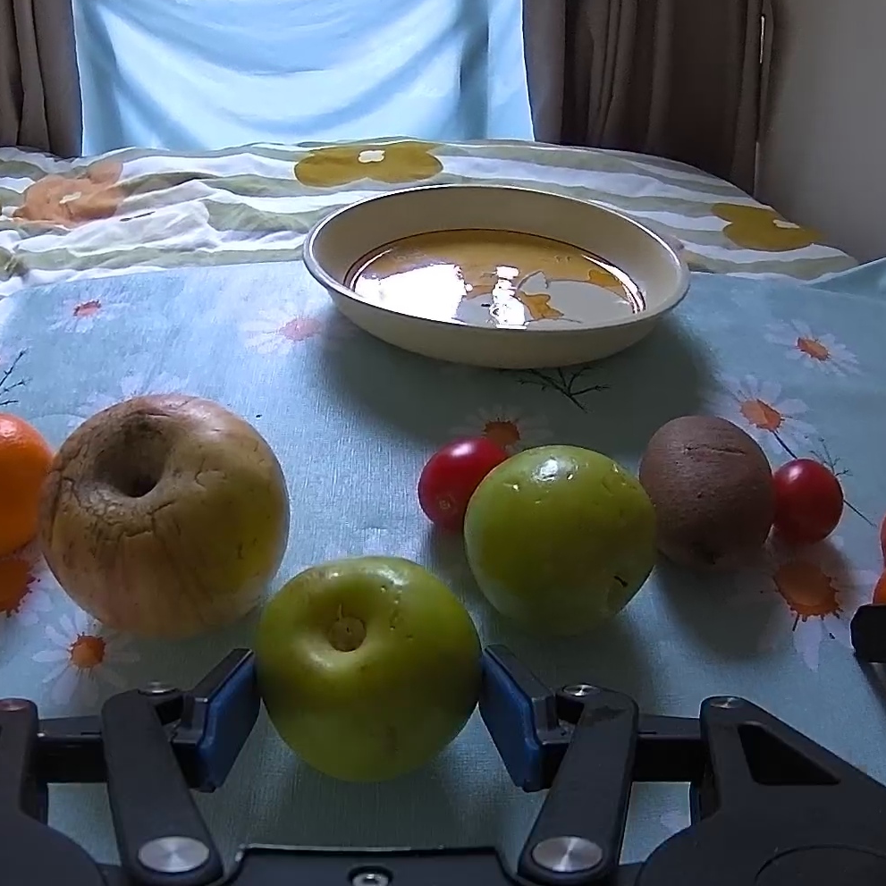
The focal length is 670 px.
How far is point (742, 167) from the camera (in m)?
1.229
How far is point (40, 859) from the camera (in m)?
0.056
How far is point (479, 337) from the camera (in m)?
0.261
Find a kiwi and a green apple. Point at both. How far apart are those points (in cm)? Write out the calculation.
Kiwi: pixel (705, 475), depth ≈ 19.3 cm
Green apple: pixel (368, 656), depth ≈ 12.8 cm
Gap in the image plane ≈ 11.4 cm
Depth gap = 19.3 - 12.8 = 6.5 cm
Straight-line distance = √(gap in the image plane² + depth gap²) = √(11.4² + 6.5²) = 13.1 cm
